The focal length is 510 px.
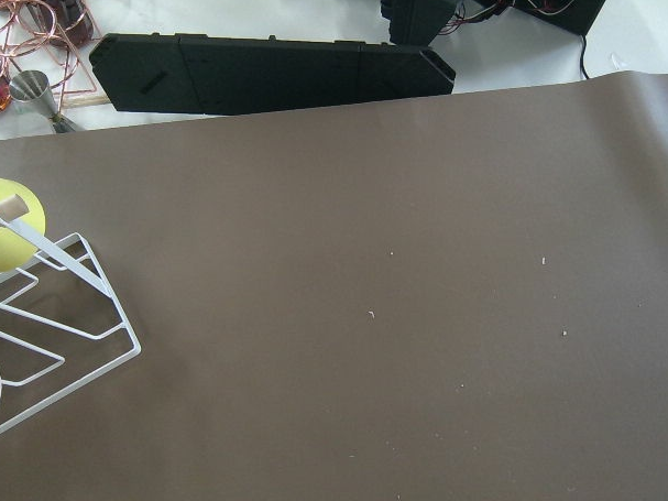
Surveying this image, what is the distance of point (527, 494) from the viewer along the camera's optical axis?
419 millimetres

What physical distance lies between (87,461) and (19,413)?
0.075 metres

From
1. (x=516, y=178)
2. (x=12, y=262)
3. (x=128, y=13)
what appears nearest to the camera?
(x=12, y=262)

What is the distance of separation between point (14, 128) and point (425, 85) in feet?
1.678

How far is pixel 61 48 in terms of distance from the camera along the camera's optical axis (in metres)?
0.682

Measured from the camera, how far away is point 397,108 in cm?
55.5

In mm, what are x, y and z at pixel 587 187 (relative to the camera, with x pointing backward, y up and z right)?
(-525, 65, 261)

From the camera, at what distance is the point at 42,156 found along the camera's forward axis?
52.7 cm

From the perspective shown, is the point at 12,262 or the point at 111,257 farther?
the point at 111,257

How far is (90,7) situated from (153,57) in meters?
0.278

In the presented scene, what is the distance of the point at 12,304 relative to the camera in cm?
47.0

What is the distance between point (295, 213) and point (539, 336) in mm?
259

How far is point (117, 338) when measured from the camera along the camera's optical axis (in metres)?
0.461

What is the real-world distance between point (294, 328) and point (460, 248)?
0.179 m

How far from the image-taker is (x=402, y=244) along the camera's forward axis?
19.63 inches

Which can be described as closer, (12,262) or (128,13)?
(12,262)

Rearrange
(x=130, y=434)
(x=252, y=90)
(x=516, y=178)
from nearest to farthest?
(x=130, y=434) → (x=516, y=178) → (x=252, y=90)

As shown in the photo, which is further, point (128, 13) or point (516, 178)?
point (128, 13)

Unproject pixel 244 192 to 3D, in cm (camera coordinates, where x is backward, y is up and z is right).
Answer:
(-51.7, 5.9, -9.0)

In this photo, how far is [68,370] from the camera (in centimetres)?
45.0

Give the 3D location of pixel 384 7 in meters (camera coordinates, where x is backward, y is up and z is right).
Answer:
(-0.680, 0.322, 0.067)

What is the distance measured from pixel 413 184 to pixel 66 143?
36.0 cm

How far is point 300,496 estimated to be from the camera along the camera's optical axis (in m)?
0.416
